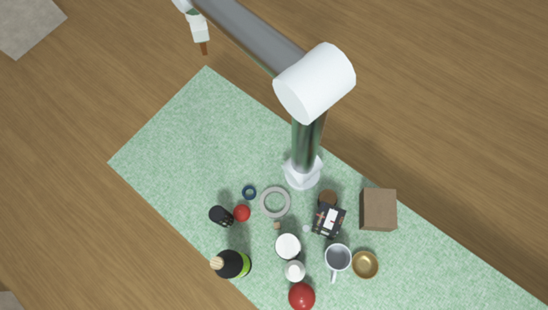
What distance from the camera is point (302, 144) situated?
708 millimetres

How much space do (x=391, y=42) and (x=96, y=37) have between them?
2071mm

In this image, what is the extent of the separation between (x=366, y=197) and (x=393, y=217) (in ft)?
0.317

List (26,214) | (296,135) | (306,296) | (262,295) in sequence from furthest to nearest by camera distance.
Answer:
1. (26,214)
2. (262,295)
3. (306,296)
4. (296,135)

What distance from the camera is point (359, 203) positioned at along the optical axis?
40.94 inches

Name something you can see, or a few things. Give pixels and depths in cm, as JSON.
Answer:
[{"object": "bottle", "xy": [231, 264], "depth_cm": 80.6}, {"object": "can", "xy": [221, 216], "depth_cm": 94.5}, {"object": "box", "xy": [328, 221], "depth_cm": 85.5}, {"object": "jar", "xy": [287, 247], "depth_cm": 90.4}]

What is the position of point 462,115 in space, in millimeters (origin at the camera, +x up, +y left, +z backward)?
(229, -1085, -1792)

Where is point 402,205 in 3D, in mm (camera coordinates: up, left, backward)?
(-169, -427, -1037)

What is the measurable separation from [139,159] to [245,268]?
0.600 metres

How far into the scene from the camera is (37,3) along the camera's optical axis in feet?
7.039

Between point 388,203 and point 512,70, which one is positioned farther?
point 512,70

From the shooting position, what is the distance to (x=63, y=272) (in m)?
1.691

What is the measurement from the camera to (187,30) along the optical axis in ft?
7.237

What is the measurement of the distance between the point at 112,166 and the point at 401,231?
1064mm

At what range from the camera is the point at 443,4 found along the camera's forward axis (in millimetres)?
2077

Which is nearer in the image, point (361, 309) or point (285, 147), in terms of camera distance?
point (361, 309)

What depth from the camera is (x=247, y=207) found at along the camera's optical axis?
3.418 feet

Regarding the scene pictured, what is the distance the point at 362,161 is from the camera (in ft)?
5.746
